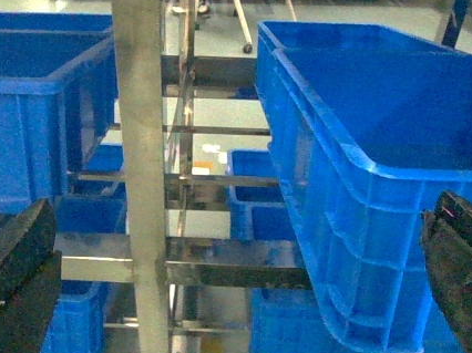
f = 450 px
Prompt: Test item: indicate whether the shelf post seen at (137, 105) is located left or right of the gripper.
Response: left

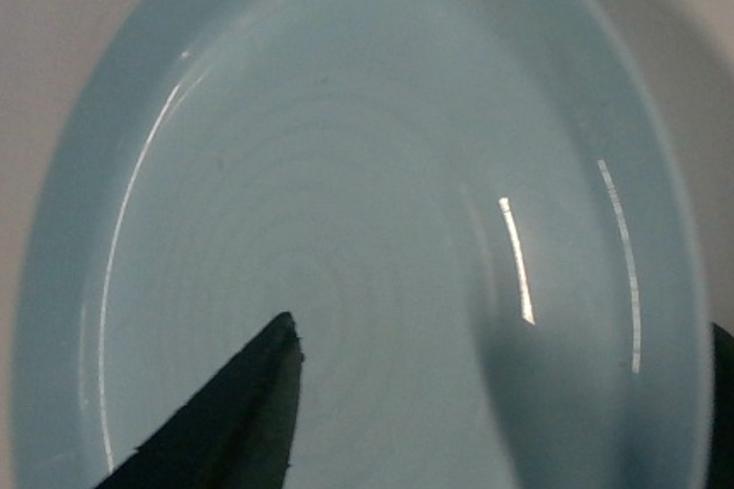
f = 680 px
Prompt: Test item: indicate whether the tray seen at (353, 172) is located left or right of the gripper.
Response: left

